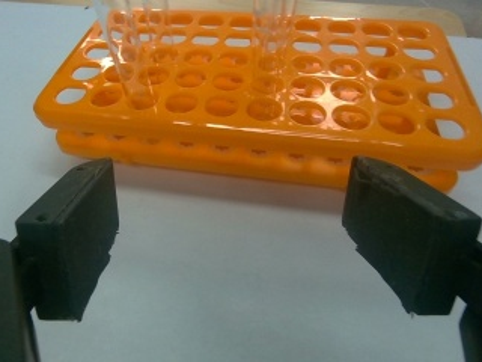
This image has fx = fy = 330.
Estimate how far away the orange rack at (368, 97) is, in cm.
18.3
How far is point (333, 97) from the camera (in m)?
0.179
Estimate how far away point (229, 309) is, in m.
0.160
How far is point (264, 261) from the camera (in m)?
0.175
